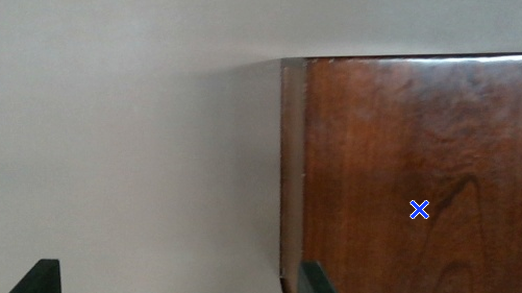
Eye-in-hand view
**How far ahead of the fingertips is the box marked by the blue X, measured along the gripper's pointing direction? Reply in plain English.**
The box marked by the blue X lies ahead of the gripper tips, along the gripper axis, by 22.4 centimeters.

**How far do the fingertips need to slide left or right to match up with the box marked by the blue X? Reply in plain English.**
The sideways correction needed to align the end effector with the box marked by the blue X is 21.9 centimeters to the right.

